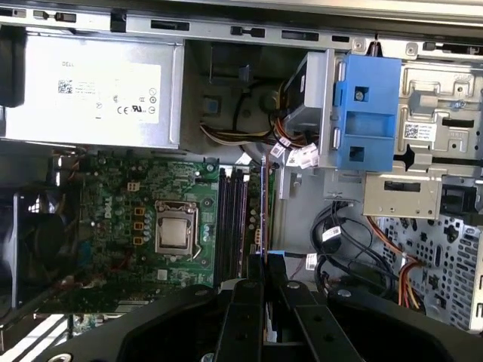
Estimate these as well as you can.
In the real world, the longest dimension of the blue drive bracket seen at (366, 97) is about 8.1 cm.
